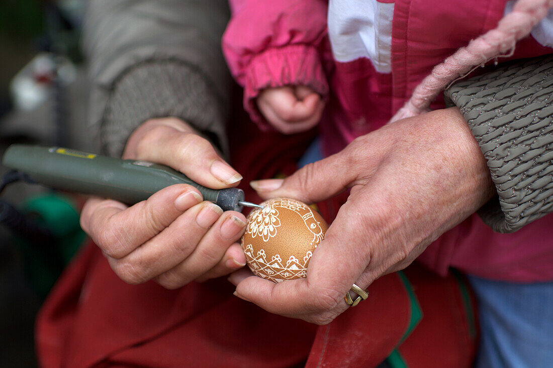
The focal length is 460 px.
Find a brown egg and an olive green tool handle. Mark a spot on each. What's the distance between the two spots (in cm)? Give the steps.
Brown egg: at (282, 239), depth ≈ 23.2 cm
Olive green tool handle: at (106, 175), depth ≈ 25.3 cm
Gap in the image plane ≈ 10.1 cm
Depth gap = 25.3 − 23.2 = 2.1 cm
Straight-line distance = √(gap in the image plane² + depth gap²) = √(10.1² + 2.1²) = 10.3 cm
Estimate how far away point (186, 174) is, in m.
0.249
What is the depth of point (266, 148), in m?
0.333
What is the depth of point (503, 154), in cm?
19.8
